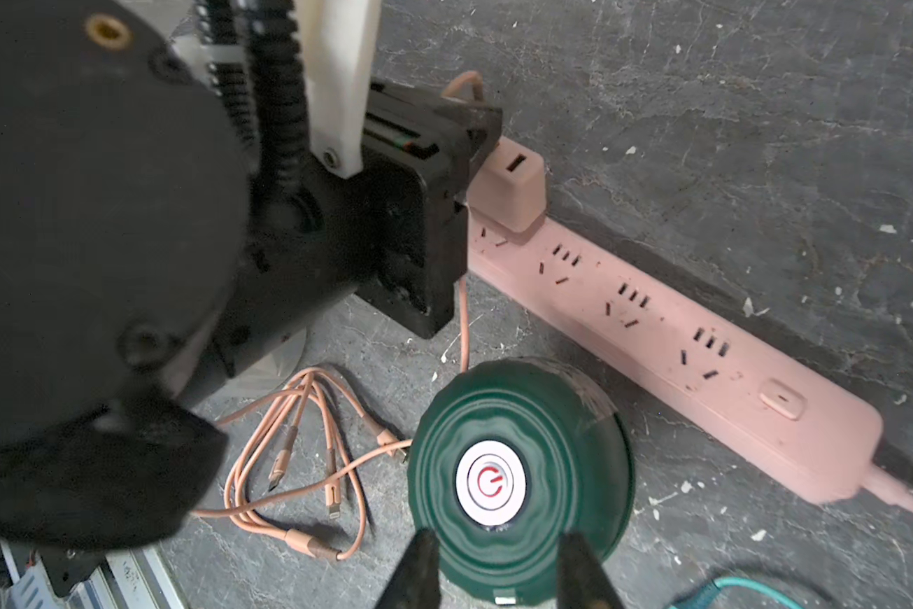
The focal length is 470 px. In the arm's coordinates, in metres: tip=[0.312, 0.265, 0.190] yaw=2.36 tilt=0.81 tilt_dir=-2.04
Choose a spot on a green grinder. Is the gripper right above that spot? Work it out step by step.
Green grinder: pixel (553, 435)
Going straight down, the gripper lands at: (565, 507)
Gap right in the image ≈ -0.003 m
Gap up in the image ≈ 0.021 m
Image right, in the arm's axes = (cos(yaw), sin(yaw)) = (cos(2.36), sin(2.36)) = (-0.710, 0.704)
Image up, in the arm's axes = (-sin(yaw), cos(yaw)) = (-0.704, -0.710)
Move = gap right * image right + gap up * image up = -0.003 * (-0.710, 0.704) + 0.021 * (-0.704, -0.710) = (-0.013, -0.017) m
Target = tip + move = (0.312, 0.265) + (-0.013, -0.017) = (0.299, 0.248) m
Distance to move = sqrt((-0.013)^2 + (-0.017)^2) = 0.021 m
Lined up (within 0.02 m)? 0.021 >= 0.02, so no
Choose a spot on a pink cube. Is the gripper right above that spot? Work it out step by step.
Pink cube: pixel (513, 181)
Going straight down, the gripper lands at: (565, 507)
Gap right in the image ≈ -0.028 m
Gap up in the image ≈ 0.132 m
Image right, in the arm's axes = (cos(yaw), sin(yaw)) = (cos(2.36), sin(2.36)) = (-0.710, 0.704)
Image up, in the arm's axes = (-sin(yaw), cos(yaw)) = (-0.704, -0.710)
Move = gap right * image right + gap up * image up = -0.028 * (-0.710, 0.704) + 0.132 * (-0.704, -0.710) = (-0.073, -0.113) m
Target = tip + move = (0.312, 0.265) + (-0.073, -0.113) = (0.239, 0.152) m
Distance to move = sqrt((-0.073)^2 + (-0.113)^2) = 0.135 m
Lined up (within 0.02 m)? 0.135 >= 0.02, so no
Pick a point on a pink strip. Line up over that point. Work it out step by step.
Pink strip: pixel (692, 341)
Going straight down, the gripper lands at: (565, 507)
Gap right in the image ≈ 0.049 m
Gap up in the image ≈ 0.060 m
Image right, in the arm's axes = (cos(yaw), sin(yaw)) = (cos(2.36), sin(2.36)) = (-0.710, 0.704)
Image up, in the arm's axes = (-sin(yaw), cos(yaw)) = (-0.704, -0.710)
Move = gap right * image right + gap up * image up = 0.049 * (-0.710, 0.704) + 0.060 * (-0.704, -0.710) = (-0.077, -0.008) m
Target = tip + move = (0.312, 0.265) + (-0.077, -0.008) = (0.235, 0.257) m
Distance to move = sqrt((-0.077)^2 + (-0.008)^2) = 0.077 m
Lined up already (within 0.02 m)? 0.077 >= 0.02, so no
